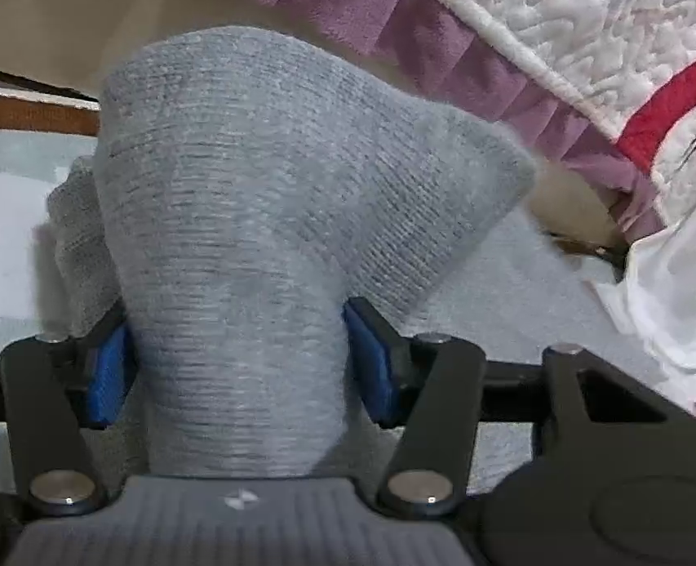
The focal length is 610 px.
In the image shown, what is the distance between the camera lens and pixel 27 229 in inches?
8.14

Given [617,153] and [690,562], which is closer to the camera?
[690,562]

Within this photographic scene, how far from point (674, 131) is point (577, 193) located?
0.368ft

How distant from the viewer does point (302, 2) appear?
25.7 cm

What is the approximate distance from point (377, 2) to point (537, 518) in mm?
260

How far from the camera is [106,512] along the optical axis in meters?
0.06

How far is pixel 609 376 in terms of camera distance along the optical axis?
95 mm

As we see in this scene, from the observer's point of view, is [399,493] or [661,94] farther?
[661,94]

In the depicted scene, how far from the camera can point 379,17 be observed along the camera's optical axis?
10.86 inches

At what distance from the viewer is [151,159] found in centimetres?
12.4

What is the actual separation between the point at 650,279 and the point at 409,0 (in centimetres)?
53.8

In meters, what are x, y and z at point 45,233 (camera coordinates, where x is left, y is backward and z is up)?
(0.115, -0.212, 0.017)

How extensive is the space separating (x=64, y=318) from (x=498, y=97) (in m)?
0.28

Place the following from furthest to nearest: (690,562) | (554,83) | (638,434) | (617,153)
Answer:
(617,153)
(554,83)
(638,434)
(690,562)

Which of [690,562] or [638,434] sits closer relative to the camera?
[690,562]

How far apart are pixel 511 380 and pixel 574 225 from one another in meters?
0.54

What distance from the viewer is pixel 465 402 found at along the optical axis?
0.09 m

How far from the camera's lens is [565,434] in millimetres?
80

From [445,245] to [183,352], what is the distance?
87 mm

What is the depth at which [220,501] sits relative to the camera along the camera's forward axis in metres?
0.07

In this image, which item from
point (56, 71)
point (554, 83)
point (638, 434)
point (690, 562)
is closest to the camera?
point (690, 562)

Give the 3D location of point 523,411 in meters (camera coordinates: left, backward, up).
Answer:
(-0.031, -0.102, -0.023)

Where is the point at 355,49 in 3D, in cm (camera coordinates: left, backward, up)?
(-0.6, -28.3, 11.3)
